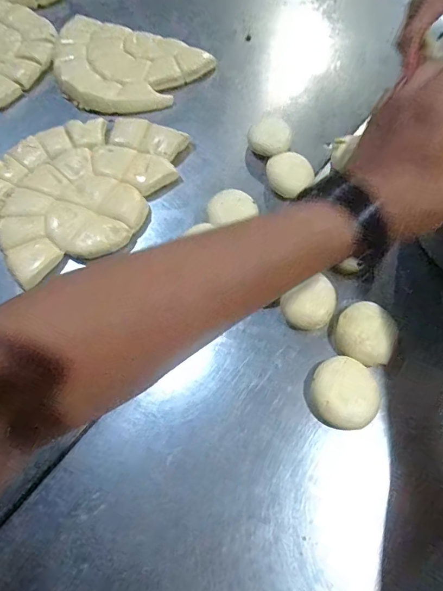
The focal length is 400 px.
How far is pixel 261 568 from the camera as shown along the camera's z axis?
13.27 inches

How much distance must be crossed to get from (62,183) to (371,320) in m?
0.41

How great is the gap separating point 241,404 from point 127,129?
0.40 m

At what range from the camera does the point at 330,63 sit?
605 millimetres

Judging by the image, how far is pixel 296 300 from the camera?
414mm

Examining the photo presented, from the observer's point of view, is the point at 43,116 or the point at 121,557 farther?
the point at 43,116

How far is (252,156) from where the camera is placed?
20.58 inches

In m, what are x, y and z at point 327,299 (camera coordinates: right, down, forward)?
(0.107, 0.004, 0.410)

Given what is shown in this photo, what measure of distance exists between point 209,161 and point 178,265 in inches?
14.52

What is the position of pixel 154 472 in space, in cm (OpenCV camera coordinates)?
(-6.2, 16.6, 37.7)

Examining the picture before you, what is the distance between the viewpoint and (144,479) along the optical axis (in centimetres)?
37.6

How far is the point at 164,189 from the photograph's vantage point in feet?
1.67

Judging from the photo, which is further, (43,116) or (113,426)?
(43,116)

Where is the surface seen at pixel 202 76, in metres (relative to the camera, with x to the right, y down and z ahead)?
(-0.029, -0.327, 0.603)

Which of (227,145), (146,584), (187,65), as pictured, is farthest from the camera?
(187,65)

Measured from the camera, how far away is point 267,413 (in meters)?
0.39

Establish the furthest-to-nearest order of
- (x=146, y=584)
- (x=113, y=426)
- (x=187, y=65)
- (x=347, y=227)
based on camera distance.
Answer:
1. (x=187, y=65)
2. (x=113, y=426)
3. (x=146, y=584)
4. (x=347, y=227)

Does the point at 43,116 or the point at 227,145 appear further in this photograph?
the point at 43,116

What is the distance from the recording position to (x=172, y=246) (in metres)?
0.21

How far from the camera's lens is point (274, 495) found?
35.9 centimetres

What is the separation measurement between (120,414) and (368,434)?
236 millimetres

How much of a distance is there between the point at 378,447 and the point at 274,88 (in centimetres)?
49.2

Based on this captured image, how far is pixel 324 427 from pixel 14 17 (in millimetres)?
843
